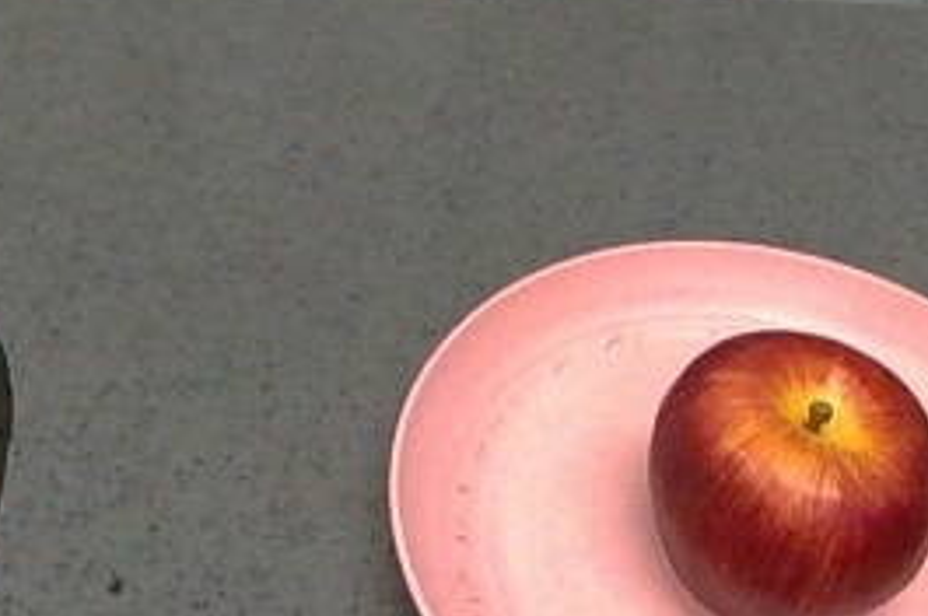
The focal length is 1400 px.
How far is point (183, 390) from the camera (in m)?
0.477
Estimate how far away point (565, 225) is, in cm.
56.3
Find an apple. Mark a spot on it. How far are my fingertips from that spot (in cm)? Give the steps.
Where the fingertips would meet: at (590, 362), depth: about 10.2 cm
Apple: at (789, 456), depth: about 36.8 cm
Forward = object depth - fingertip depth = 36.8 - 10.2 = 26.6 cm
Right of the fingertips: about 8.0 cm
Down from the fingertips: about 7.3 cm
Total distance = sqrt(forward^2 + right^2 + down^2) = sqrt(26.6^2 + 8.0^2 + 7.3^2) = 28.7 cm
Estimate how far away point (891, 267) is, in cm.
55.4
